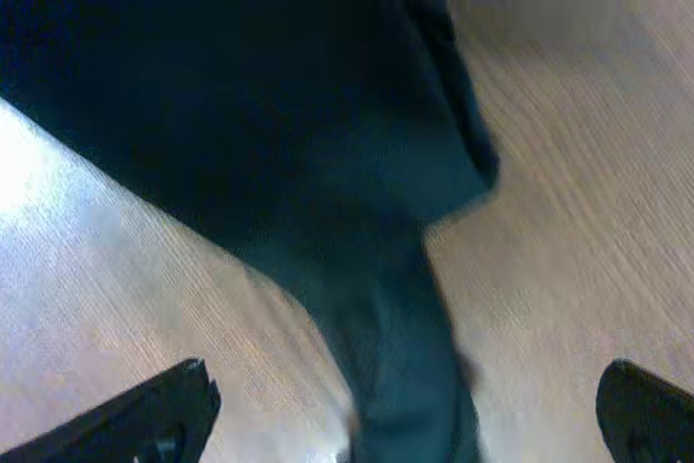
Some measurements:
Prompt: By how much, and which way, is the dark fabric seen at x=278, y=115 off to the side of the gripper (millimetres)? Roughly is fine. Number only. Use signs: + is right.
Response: -68

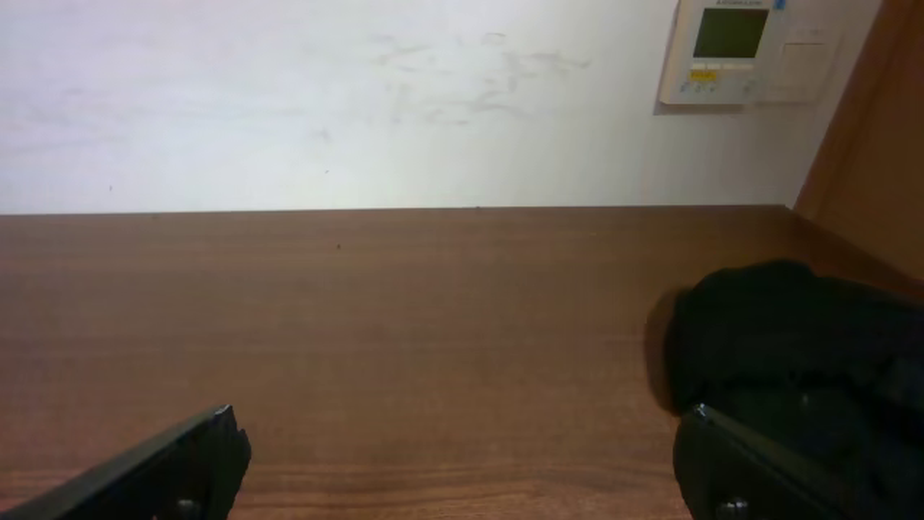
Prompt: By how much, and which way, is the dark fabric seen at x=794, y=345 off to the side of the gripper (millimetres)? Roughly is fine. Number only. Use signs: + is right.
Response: +231

